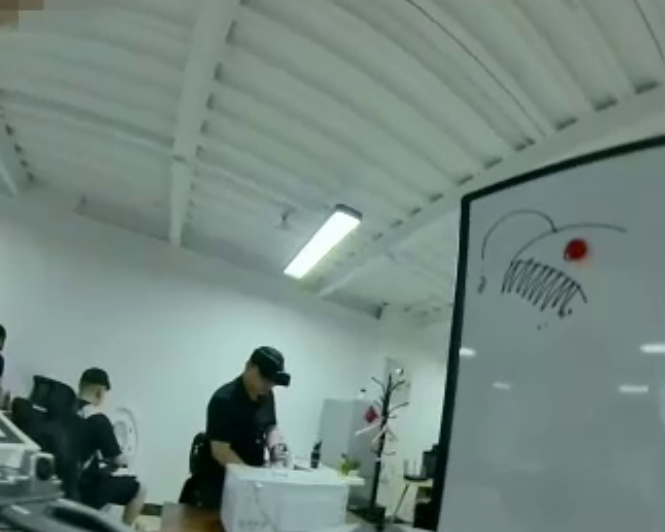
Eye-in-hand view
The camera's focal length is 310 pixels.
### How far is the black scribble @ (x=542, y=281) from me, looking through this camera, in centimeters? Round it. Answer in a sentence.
From where the picture was taken, the black scribble @ (x=542, y=281) is about 39 cm away.

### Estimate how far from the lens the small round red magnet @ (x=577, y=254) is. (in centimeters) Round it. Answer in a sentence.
The small round red magnet @ (x=577, y=254) sits 37 cm from the camera.

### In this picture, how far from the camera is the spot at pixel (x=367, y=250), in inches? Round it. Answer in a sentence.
The z-distance from the camera to the spot at pixel (x=367, y=250) is 119 in.

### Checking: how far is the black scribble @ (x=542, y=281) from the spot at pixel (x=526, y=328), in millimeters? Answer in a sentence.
The real-world distance between the black scribble @ (x=542, y=281) and the spot at pixel (x=526, y=328) is approximately 76 mm.

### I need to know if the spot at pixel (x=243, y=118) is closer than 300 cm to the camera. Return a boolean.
true

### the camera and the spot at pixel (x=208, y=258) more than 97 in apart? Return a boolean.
true

